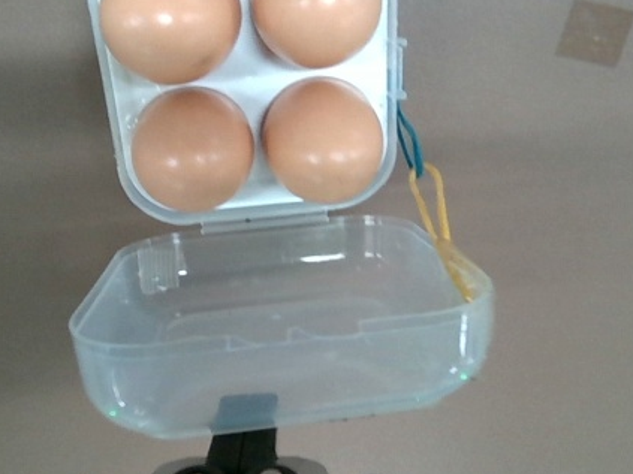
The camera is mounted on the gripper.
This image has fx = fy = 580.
From the camera's viewpoint, the farther of the spot at pixel (537, 235) and the spot at pixel (470, 45) is the spot at pixel (537, 235).
Of the spot at pixel (620, 171) and the spot at pixel (377, 74), the one sitting further away is the spot at pixel (620, 171).
Out of the spot at pixel (605, 205) and the spot at pixel (190, 97), closest to the camera is the spot at pixel (190, 97).
The segment joining the spot at pixel (537, 235) and the spot at pixel (620, 171) has a length of 4.8 centimetres.
The segment joining the spot at pixel (286, 12) and the spot at pixel (470, 45) has a length of 10.0 centimetres.
The distance between the camera and the spot at pixel (286, 12) comes out to 17.4 centimetres.
